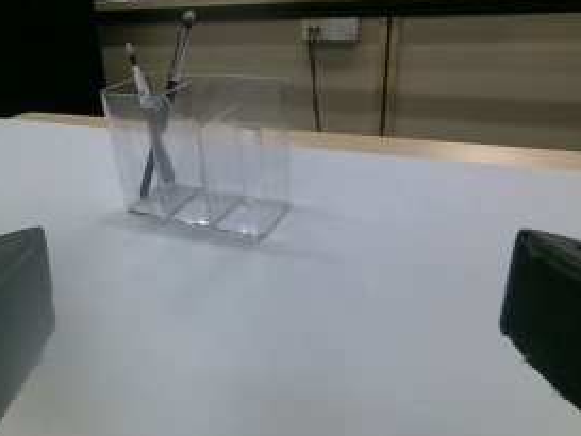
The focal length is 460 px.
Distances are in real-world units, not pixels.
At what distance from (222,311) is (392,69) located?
1369 mm

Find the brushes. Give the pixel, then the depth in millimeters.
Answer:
(156, 122), 312 millimeters

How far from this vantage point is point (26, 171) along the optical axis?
0.446 meters

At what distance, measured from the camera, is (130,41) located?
167.9 cm

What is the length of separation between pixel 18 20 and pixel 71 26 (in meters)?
0.186

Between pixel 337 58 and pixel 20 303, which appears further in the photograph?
pixel 337 58

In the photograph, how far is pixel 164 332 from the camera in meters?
0.249

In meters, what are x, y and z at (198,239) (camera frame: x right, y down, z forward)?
(-0.067, 0.015, 0.331)

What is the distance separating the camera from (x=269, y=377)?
0.224m

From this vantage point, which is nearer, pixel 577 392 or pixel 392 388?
pixel 577 392

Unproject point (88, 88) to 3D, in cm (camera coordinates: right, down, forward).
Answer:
(-63.3, -40.8, 137.7)

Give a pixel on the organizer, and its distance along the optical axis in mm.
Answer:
(209, 154), 308 mm

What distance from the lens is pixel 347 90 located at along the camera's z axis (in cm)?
155.8

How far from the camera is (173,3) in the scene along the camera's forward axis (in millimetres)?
1267

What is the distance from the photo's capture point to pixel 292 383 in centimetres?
22.1

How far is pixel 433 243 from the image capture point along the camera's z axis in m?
0.321

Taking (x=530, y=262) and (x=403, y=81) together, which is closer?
(x=530, y=262)

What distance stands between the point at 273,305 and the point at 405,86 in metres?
1.368

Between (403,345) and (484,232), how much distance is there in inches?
5.03
